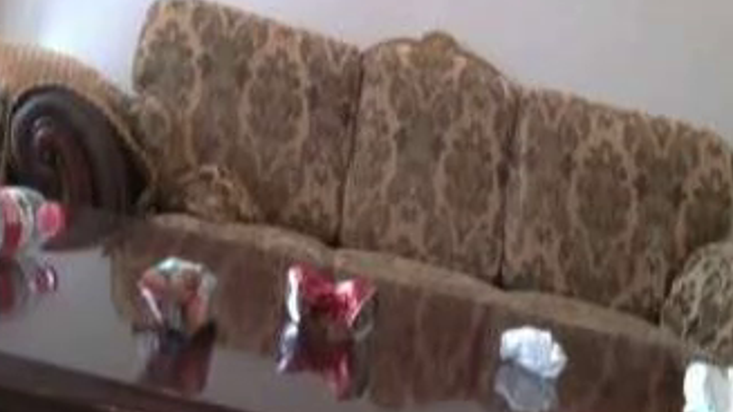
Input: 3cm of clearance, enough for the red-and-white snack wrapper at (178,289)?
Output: No.
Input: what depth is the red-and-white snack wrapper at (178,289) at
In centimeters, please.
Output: Approx. 71.4cm.
